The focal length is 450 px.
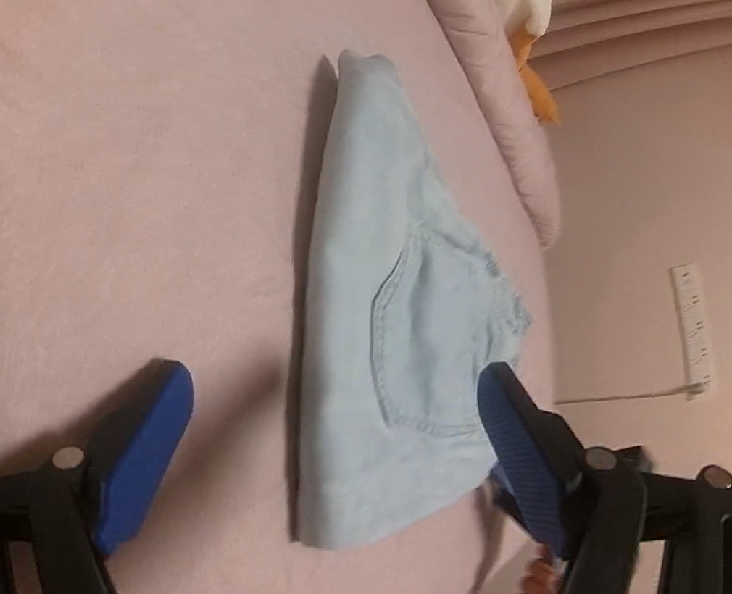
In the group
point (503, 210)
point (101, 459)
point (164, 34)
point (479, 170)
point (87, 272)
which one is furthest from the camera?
point (503, 210)

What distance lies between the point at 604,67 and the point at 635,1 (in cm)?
33.6

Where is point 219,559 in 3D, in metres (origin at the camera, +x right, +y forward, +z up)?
(-0.045, 0.118, -0.085)

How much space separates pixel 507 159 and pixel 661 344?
827mm

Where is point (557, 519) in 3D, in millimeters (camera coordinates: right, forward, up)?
(37, 72, -43)

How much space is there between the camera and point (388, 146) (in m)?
0.213

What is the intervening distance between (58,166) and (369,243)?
0.128 m

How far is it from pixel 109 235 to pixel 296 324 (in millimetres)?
84

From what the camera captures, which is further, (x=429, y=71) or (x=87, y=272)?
(x=429, y=71)

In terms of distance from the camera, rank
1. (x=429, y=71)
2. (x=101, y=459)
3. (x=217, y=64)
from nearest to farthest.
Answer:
(x=101, y=459) → (x=217, y=64) → (x=429, y=71)

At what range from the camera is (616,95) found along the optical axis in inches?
55.50

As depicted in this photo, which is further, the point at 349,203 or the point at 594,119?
the point at 594,119

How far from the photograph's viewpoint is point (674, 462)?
97.7 centimetres

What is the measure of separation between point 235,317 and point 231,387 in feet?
0.078

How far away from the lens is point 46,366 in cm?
8.2

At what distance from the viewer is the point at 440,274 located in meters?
0.236

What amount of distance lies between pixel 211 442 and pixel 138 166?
86mm

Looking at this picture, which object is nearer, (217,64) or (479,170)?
(217,64)

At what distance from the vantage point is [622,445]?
108.2cm

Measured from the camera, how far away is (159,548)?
3.96 inches

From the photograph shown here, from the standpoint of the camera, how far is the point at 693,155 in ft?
3.904

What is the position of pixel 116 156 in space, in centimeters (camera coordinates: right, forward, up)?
(-7.1, 10.7, 3.9)

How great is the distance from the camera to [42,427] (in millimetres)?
79
